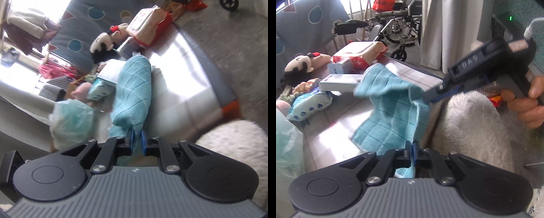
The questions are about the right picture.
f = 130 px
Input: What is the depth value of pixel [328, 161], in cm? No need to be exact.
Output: Approximately 17cm
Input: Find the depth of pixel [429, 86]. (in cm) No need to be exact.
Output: Approximately 27cm
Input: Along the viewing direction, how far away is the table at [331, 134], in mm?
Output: Approximately 207mm
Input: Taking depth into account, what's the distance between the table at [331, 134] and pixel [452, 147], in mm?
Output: Approximately 237mm
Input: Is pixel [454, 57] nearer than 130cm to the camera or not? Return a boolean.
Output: True
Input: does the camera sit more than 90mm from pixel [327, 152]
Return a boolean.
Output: True
